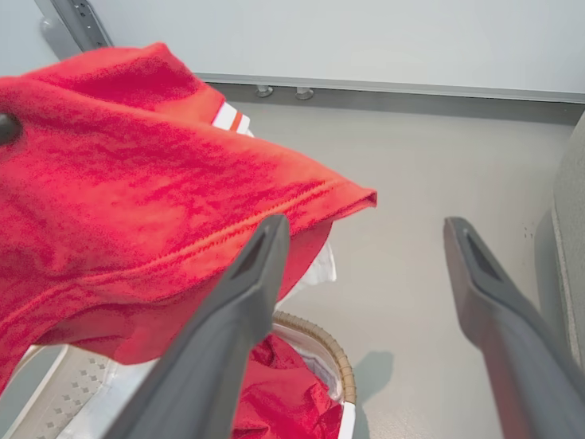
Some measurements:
[request] Is the basket located at <326, 347> less than 200 mm out from the lens?
[reply] no
[request] Compute the norm of the vector from the basket located at <326, 347> to pixel <196, 31>.
[reply] 646 mm
[request] Report the depth value at pixel <202, 244>.
[reply] 179 mm
[request] Which is further off, pixel <439, 28> or pixel <297, 163>?
[reply] pixel <439, 28>
[request] dist pixel <400, 272> to pixel <439, 28>?
[reply] 394 mm
[request] What's the depth of pixel <564, 179> in this frame?
[reply] 390 mm
